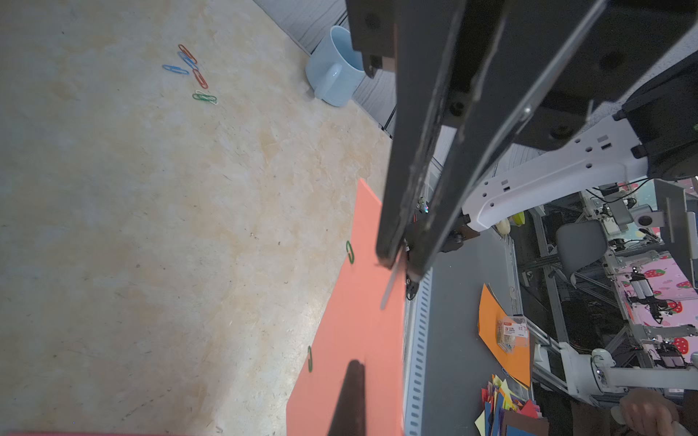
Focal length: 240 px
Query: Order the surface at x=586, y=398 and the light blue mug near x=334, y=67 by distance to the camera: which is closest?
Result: The light blue mug near x=334, y=67
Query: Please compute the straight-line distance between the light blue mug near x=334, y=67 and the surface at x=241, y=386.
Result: 46.8 centimetres
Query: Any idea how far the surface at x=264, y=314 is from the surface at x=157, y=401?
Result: 11.3 centimetres
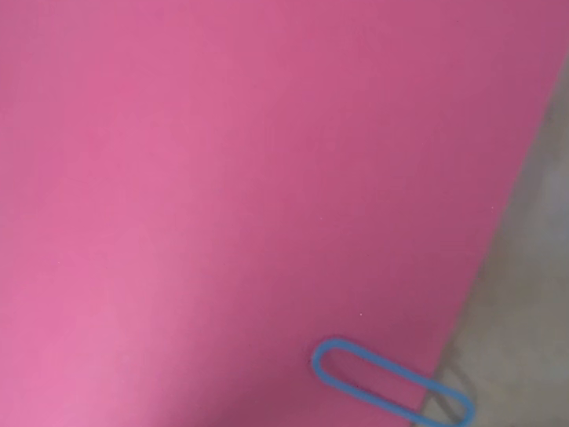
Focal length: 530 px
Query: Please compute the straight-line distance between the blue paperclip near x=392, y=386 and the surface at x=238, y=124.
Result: 4.7 centimetres
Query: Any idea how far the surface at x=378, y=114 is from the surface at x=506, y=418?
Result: 4.7 centimetres
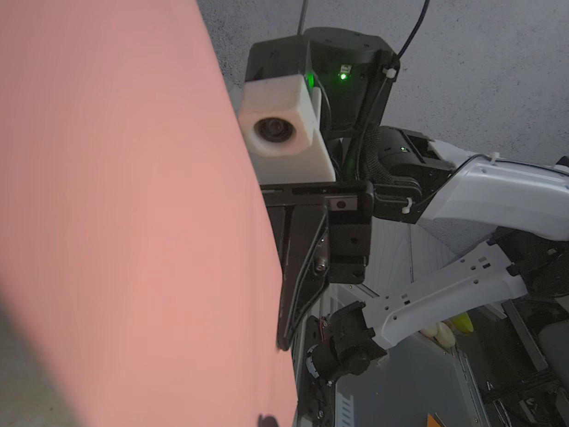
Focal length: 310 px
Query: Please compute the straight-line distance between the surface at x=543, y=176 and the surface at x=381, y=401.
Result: 47.6 centimetres
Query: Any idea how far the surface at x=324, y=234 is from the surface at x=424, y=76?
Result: 53.7 centimetres
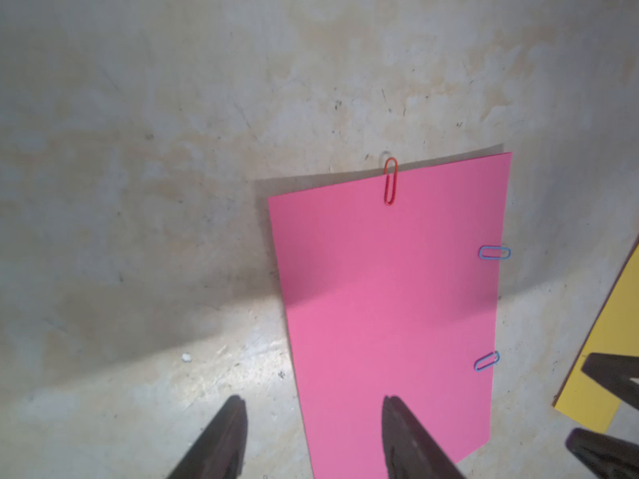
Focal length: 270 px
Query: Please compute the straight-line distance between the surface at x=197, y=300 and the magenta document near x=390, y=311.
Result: 9.8 centimetres
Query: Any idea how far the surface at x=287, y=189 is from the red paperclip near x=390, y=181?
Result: 5.3 centimetres
